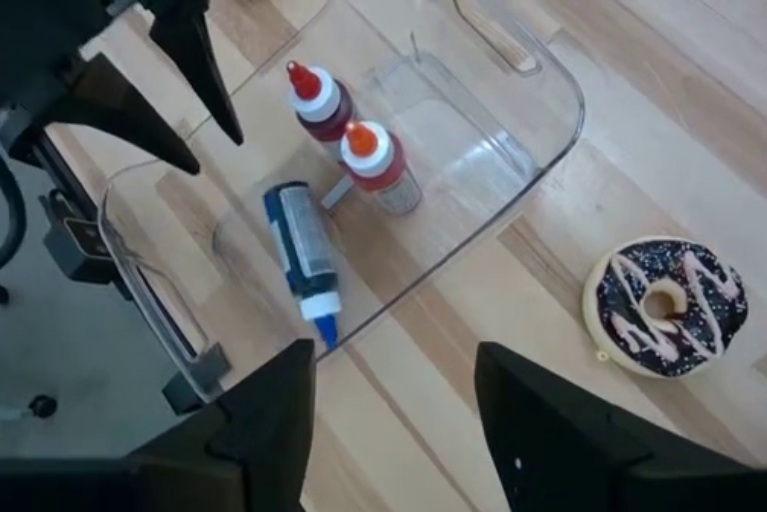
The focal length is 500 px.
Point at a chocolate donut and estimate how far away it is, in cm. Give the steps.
Location: (670, 345)
Edge pixels: (623, 365), (700, 246)
Apparent size = √((700 - 623)² + (365 - 246)²) = 142 px
Physical size ≈ 8.0 cm
Distance from the camera = focal length × physical size / apparent size = 500 × 8.0 / 142 = 28.2 cm
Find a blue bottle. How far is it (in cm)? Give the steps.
Location: (297, 229)
Edge pixels: (283, 185), (336, 344)
Apparent size = √((336 - 283)² + (344 - 185)²) = 168 px
Physical size ≈ 12.0 cm
Distance from the camera = focal length × physical size / apparent size = 500 × 12.0 / 168 = 35.7 cm
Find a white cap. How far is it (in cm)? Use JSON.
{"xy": [321, 305], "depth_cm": 33.9}
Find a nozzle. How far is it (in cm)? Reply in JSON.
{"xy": [305, 78], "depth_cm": 27.1}
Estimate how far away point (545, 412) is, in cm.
7.5
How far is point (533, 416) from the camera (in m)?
0.079
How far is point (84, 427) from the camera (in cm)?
142.7
